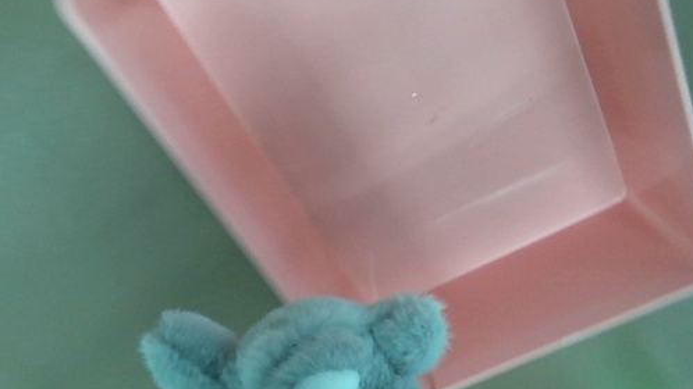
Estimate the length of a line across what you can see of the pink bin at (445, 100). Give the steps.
Actual size ≈ 25.5 cm
Opposite edges: (185, 173), (678, 57)
Size in the image = √((678 - 185)² + (173 - 57)²) = 506 px
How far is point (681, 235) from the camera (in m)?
0.35
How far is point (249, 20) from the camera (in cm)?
33.2
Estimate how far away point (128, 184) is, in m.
0.39
